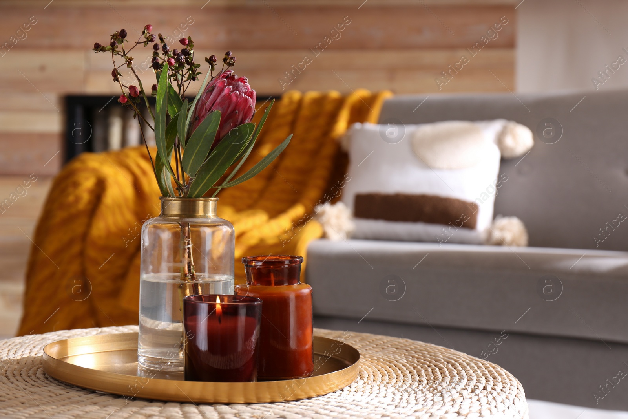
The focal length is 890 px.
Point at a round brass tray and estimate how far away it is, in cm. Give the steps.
Location: (126, 378)
Opposite edges: (43, 365), (355, 378)
Apparent size = sqrt((355 - 43)^2 + (378 - 365)^2) = 312 px
Real size: about 30.3 cm
Depth = focal length * real size / apparent size = 890 * 30.3 / 312 = 86.4 cm
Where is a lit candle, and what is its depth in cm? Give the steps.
Location: (221, 337)
Opposite edges: (220, 381), (222, 295)
Apparent size = sqrt((222 - 220)^2 + (381 - 295)^2) = 86 px
Real size: about 8.0 cm
Depth = focal length * real size / apparent size = 890 * 8.0 / 86 = 82.8 cm
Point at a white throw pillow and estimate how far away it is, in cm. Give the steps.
Location: (424, 180)
Opposite edges: (344, 191), (528, 149)
Apparent size = sqrt((528 - 344)^2 + (191 - 149)^2) = 189 px
Real size: about 43.4 cm
Depth = focal length * real size / apparent size = 890 * 43.4 / 189 = 204.4 cm
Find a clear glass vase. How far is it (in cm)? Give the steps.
Location: (179, 274)
Opposite edges: (151, 368), (203, 198)
Apparent size = sqrt((203 - 151)^2 + (368 - 198)^2) = 178 px
Real size: about 18.3 cm
Depth = focal length * real size / apparent size = 890 * 18.3 / 178 = 91.5 cm
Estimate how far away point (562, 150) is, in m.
2.035
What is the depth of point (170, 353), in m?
0.896
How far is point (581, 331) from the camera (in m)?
1.564
